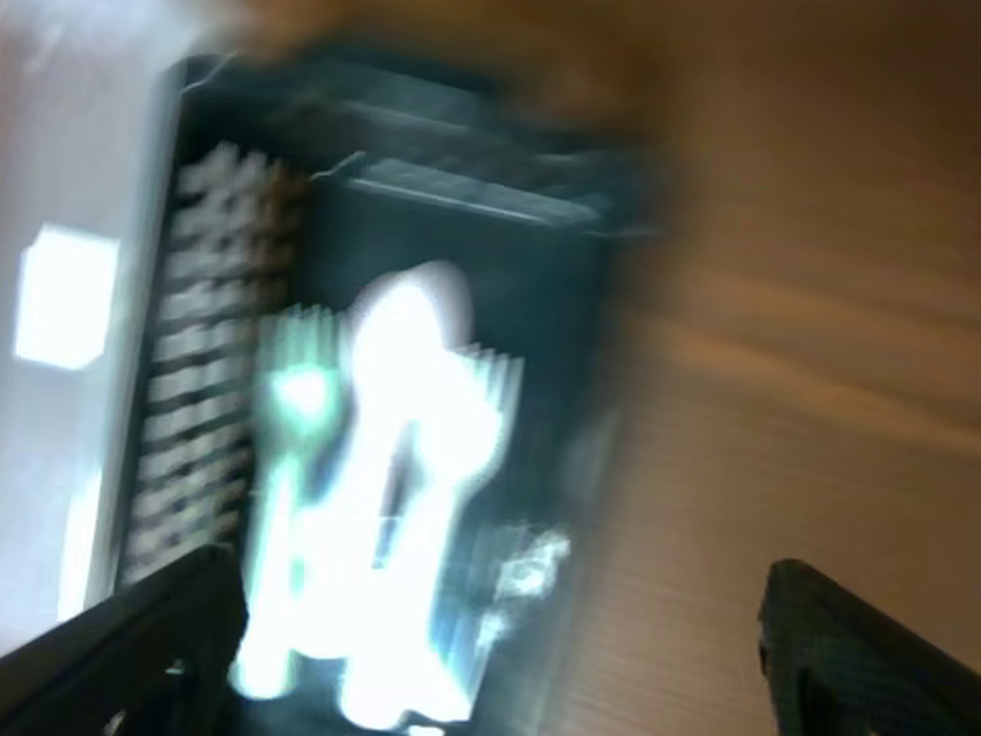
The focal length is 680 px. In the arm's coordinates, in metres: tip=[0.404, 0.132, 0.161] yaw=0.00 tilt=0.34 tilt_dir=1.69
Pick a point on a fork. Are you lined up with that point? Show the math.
Fork: pixel (298, 415)
Going straight down, the gripper lands at: (518, 407)
Gap right in the image ≈ -0.081 m
Gap up in the image ≈ -0.002 m
Image right, in the arm's axes = (cos(yaw), sin(yaw)) = (cos(0.00), sin(0.00)) = (1.000, 0.000)
Image up, in the arm's axes = (-sin(yaw), cos(yaw)) = (0.000, 1.000)
Move = gap right × image right + gap up × image up = -0.081 × (1.000, 0.000) + (-0.002) × (0.000, 1.000) = (-0.081, -0.002) m
New position = tip + move = (0.404, 0.132) + (-0.081, -0.002) = (0.323, 0.130) m
Distance to move = √((-0.081)² + (-0.002)²) = 0.081 m
Lined up (within 0.02 m)? 0.081 ≥ 0.02, so no
